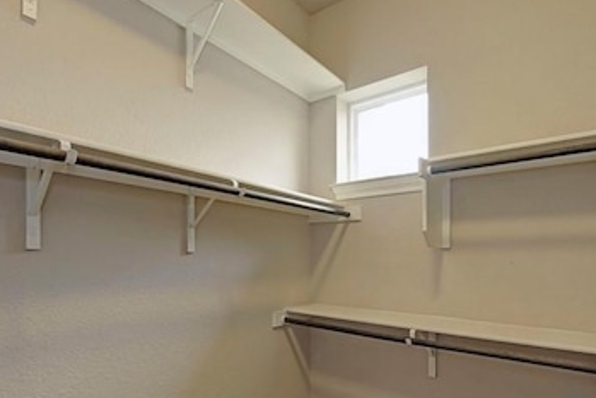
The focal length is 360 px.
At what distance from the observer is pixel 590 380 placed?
1.30 m

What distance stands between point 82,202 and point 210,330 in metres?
0.72

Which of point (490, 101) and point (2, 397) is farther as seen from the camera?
point (490, 101)

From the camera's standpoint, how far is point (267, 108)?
203cm

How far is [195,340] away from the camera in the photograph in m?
1.44

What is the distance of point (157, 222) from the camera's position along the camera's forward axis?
1396 mm

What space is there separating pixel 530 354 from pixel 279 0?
2130mm

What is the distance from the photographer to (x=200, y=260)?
1525 millimetres

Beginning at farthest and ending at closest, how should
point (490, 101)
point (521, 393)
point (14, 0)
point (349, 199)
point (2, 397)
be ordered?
1. point (349, 199)
2. point (490, 101)
3. point (521, 393)
4. point (14, 0)
5. point (2, 397)

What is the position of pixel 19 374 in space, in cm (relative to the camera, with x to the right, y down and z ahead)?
(-81, 52, 97)

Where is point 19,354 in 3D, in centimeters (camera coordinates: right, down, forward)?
(-81, 46, 98)

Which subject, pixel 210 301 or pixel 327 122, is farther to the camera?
pixel 327 122

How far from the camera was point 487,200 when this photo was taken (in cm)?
162

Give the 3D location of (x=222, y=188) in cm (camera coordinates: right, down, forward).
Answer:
(-28, -2, 134)

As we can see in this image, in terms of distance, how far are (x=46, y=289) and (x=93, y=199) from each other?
1.05 feet

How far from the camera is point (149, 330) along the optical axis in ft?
4.26

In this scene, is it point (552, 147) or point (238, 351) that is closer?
point (552, 147)

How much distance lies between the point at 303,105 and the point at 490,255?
1341 mm

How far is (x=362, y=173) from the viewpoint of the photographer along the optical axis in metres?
2.26

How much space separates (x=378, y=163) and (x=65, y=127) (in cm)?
156

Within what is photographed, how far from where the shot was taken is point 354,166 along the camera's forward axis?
2.29 m

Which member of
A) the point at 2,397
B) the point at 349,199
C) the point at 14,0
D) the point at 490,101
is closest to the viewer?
the point at 2,397

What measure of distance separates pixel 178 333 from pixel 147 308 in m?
0.17
